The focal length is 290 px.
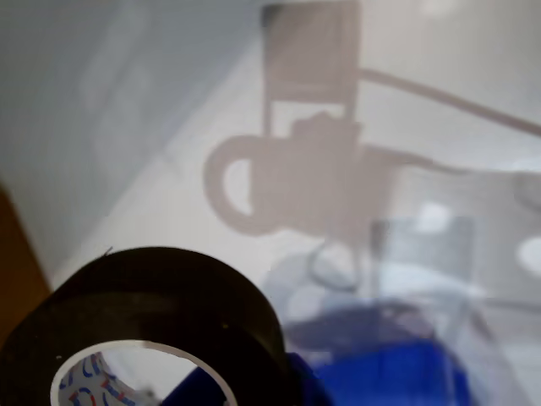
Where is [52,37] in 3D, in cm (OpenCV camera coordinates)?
(-18.9, -14.9, 25.4)

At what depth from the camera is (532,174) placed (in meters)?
0.13

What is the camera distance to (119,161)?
0.26m

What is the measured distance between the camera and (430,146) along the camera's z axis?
0.482 ft

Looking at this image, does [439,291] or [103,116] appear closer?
[439,291]

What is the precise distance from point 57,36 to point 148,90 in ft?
0.38

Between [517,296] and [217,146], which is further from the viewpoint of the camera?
[217,146]

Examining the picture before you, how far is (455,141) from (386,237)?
0.06 m

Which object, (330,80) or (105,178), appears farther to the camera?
(105,178)

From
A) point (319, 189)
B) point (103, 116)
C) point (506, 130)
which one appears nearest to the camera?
point (506, 130)

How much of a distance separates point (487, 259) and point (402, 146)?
72 millimetres

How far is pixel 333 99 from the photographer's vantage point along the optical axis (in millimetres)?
161

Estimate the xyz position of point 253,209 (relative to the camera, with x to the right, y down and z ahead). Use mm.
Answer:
(-11, 2, 210)

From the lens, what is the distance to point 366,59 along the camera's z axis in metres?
0.15

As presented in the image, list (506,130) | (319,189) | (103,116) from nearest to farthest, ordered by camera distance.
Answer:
(506,130) → (319,189) → (103,116)

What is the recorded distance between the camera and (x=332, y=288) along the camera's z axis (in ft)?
0.66

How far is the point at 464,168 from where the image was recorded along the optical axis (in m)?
0.14

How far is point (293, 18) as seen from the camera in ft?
0.52

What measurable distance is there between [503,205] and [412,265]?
5.4 centimetres

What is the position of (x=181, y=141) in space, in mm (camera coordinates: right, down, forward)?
(-66, -49, 221)

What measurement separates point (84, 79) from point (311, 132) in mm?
209

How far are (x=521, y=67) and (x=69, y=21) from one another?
30.9 centimetres

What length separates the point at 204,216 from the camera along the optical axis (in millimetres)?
235
